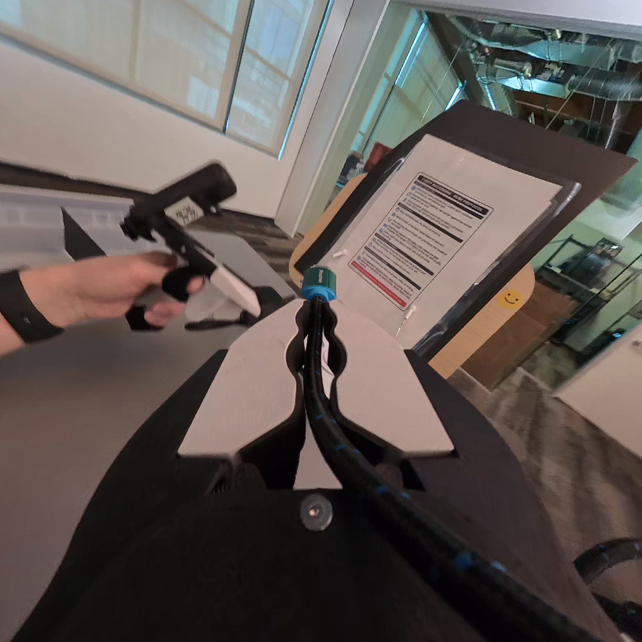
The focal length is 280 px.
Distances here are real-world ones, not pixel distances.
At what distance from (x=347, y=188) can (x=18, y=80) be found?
2.664 m

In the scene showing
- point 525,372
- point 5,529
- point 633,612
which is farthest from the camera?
point 525,372

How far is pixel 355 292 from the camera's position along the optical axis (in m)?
0.446

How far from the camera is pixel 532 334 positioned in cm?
221.7

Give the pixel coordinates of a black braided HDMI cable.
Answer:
[313,375]

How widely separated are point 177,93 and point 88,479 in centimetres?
309.0

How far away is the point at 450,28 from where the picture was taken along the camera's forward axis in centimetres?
337.5

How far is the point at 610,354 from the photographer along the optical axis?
2848 mm

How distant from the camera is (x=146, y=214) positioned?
285 mm

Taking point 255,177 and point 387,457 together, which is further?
point 255,177

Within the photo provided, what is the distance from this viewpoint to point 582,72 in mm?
2880

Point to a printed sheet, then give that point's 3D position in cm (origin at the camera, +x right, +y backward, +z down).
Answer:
[436,247], at (16.7, -39.7, -10.6)

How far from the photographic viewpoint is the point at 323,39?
8.868ft

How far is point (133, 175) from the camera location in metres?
2.438

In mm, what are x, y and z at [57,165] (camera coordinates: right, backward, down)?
(-2005, -2097, -1181)

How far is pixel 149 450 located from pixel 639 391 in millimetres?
4232

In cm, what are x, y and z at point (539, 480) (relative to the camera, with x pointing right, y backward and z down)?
(141.3, -179.0, 103.1)

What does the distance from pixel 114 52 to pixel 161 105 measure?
1.262 feet

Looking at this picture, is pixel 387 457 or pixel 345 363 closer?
pixel 387 457

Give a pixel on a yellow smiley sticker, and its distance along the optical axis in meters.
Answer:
(510, 299), 0.348 meters
